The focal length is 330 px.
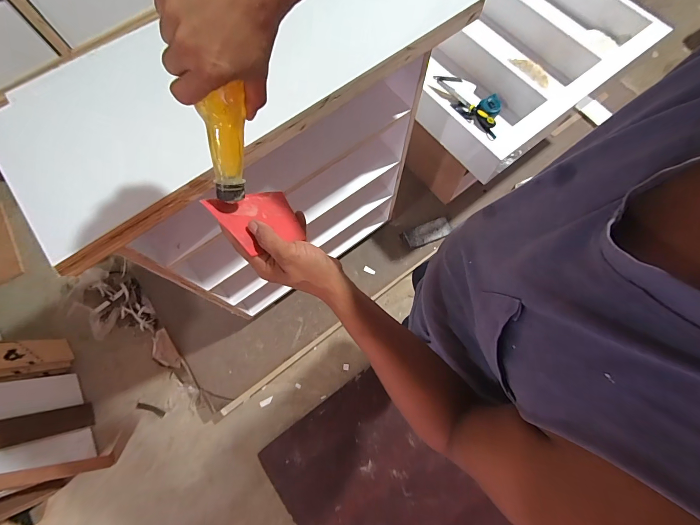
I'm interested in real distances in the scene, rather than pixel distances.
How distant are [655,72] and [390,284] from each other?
5.435 feet

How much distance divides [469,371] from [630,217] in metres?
0.28

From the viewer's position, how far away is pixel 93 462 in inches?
48.08

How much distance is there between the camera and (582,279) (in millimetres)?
214

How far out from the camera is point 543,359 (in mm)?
221

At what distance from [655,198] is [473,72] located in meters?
1.15

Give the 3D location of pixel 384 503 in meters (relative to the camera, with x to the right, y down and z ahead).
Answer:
(0.123, 0.869, 1.196)

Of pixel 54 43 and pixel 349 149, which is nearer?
pixel 349 149

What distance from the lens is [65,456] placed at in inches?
45.81

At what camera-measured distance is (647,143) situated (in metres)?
0.21

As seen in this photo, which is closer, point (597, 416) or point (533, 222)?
point (597, 416)

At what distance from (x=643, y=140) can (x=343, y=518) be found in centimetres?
141.1

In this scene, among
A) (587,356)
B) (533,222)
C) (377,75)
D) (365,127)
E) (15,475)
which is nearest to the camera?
(587,356)

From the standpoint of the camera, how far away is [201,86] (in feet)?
0.90

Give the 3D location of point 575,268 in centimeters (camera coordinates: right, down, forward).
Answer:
(15.4, 0.4, 22.5)

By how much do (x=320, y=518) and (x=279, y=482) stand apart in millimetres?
190

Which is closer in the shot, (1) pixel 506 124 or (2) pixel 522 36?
(1) pixel 506 124

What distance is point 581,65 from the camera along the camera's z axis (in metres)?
1.15

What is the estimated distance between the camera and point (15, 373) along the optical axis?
1.21 m

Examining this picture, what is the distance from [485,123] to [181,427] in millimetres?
1593

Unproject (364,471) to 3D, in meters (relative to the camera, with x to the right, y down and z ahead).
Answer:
(0.055, 0.784, 1.242)

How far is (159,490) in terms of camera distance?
4.114ft

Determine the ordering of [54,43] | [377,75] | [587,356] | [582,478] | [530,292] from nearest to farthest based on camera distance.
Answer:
[582,478], [587,356], [530,292], [377,75], [54,43]
